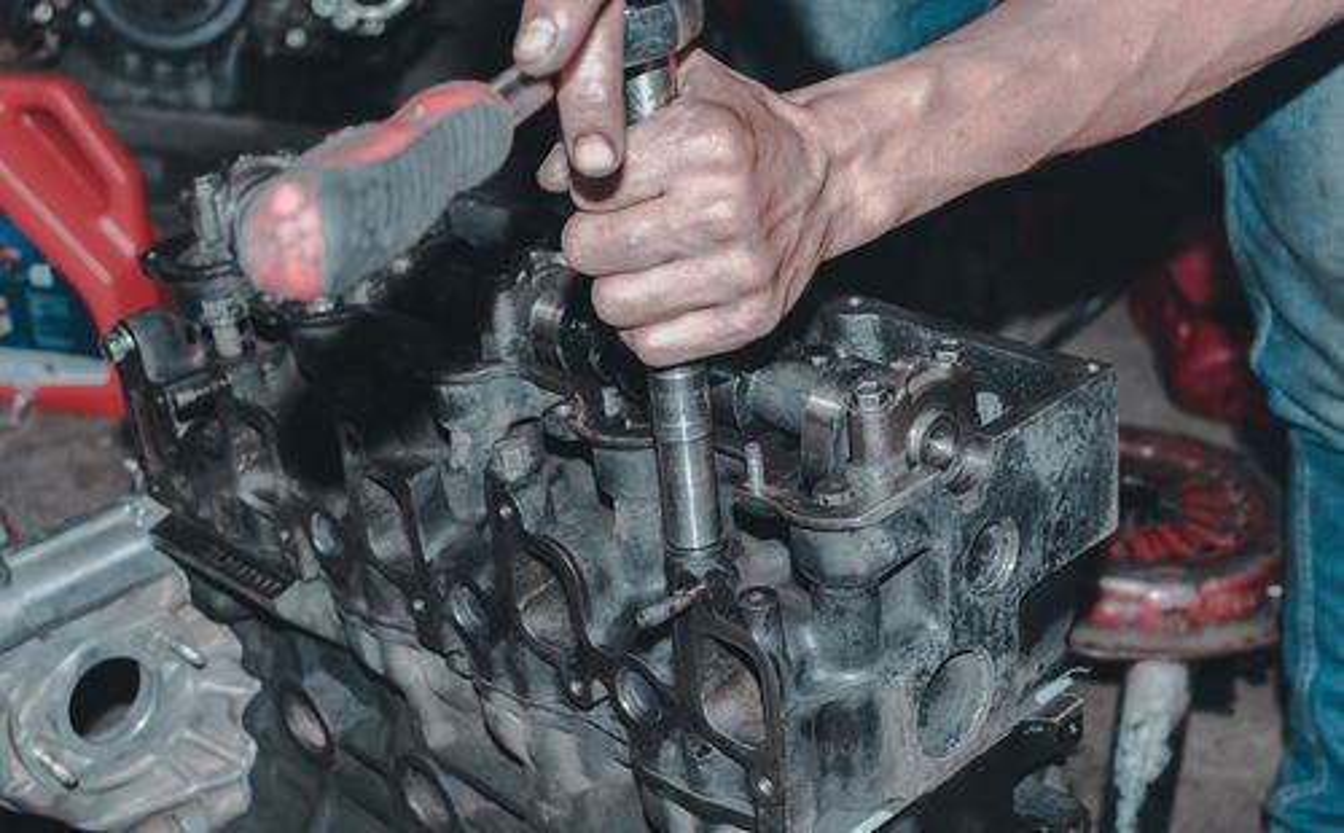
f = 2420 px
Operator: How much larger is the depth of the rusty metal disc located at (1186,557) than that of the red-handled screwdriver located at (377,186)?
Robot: 0.68 m.
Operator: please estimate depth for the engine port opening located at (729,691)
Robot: 1.08 m.
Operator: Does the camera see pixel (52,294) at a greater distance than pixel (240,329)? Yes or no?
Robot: Yes.
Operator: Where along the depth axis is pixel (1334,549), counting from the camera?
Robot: 1.33 m.
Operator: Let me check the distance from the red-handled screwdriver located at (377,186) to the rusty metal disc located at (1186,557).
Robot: 0.82 m.
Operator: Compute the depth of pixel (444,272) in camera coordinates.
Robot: 1.21 m.
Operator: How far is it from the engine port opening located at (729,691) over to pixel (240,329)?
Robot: 0.38 m.
